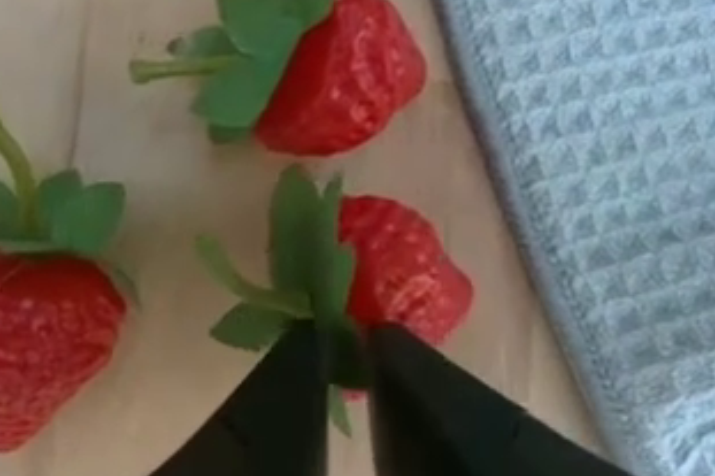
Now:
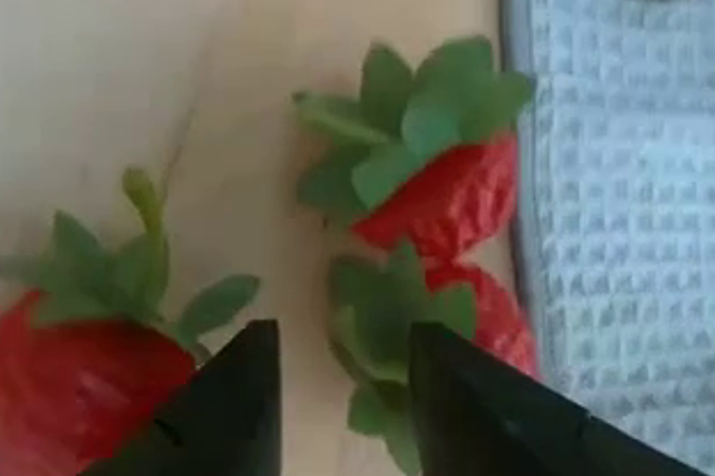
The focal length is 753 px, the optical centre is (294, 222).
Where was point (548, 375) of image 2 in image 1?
[534, 232]
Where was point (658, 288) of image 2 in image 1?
[660, 111]
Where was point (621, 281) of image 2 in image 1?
[608, 112]
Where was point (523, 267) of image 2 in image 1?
[479, 123]
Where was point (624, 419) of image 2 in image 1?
[635, 264]
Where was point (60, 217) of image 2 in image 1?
out of view
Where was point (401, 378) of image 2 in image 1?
moved
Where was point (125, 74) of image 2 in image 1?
[11, 33]
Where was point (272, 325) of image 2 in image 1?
on the gripper
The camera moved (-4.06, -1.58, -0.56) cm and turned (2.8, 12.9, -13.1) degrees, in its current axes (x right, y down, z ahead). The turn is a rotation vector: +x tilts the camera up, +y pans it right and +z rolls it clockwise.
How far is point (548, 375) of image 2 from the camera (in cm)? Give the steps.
Match in image 1: (534, 232)
Lens distortion: small
Without the rotation = (534, 232) rotated by (-2.8, -12.9, 13.1) degrees = (347, 301)
Shift in x = 347 - 548 = -201 px
Pixels from centre = 347 - 294 = 53 px
Depth = (focal length * move right - pixels from centre * move ahead) / shift = (753 * (-4.06) - 53 * (-0.56)) / (-201) = (-3057.18 - (-29.68)) / (-201) = -3027.5 / (-201) = 15.1 cm
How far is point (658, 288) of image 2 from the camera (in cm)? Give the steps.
Match in image 1: (660, 111)
Lens distortion: small
Without the rotation = (660, 111) rotated by (-2.8, -12.9, 13.1) degrees = (478, 216)
Shift in x = 478 - 658 = -180 px
Pixels from centre = 478 - 294 = 184 px
Depth = (focal length * move right - pixels from centre * move ahead) / shift = (753 * (-4.06) - 184 * (-0.56)) / (-180) = (-3057.18 - (-103.04)) / (-180) = -2954.14 / (-180) = 16.4 cm
